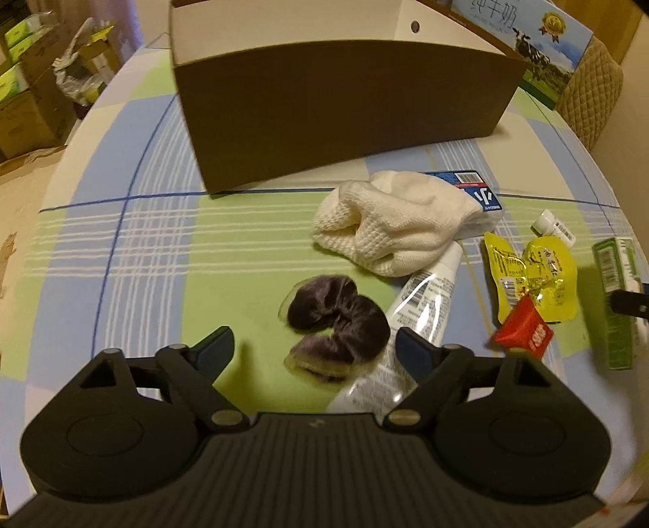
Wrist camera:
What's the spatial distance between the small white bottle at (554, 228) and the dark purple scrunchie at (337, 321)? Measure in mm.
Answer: 234 millimeters
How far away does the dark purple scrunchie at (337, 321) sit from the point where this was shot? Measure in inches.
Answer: 6.5 inches
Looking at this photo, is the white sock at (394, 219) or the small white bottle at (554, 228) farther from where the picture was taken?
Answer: the small white bottle
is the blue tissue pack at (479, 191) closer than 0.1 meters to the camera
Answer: no
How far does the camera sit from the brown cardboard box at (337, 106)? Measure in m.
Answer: 0.203 meters
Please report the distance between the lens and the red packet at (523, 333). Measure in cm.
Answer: 16.5 centimeters
